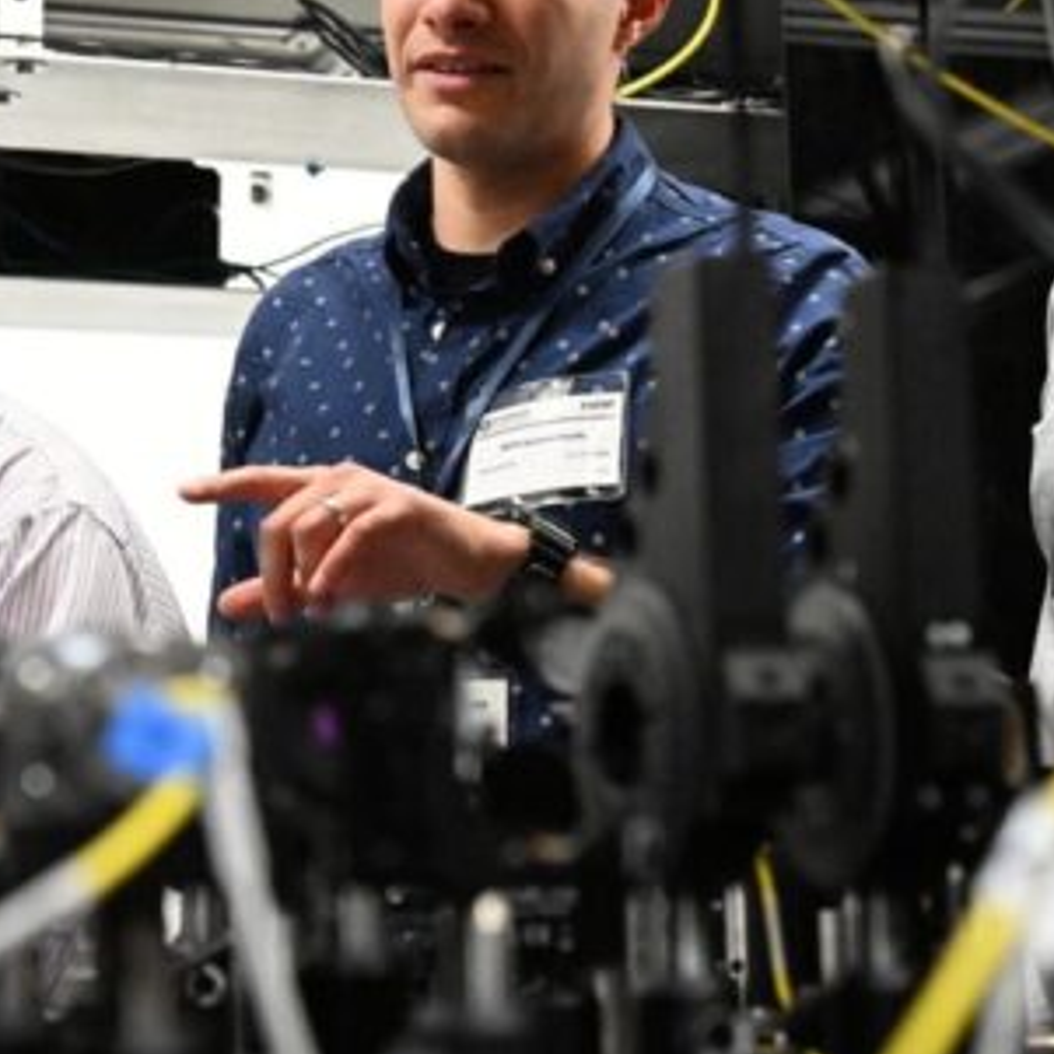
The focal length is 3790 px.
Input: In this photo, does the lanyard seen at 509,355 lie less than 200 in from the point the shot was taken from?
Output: Yep.
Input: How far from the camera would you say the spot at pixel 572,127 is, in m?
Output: 2.231 m.
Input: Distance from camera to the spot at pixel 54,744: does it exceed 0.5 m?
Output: Yep.
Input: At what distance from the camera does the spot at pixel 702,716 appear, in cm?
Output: 134.0 cm.
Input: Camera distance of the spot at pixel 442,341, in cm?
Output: 226.2 cm.
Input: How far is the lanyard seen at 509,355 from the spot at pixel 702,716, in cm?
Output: 89.2 cm.
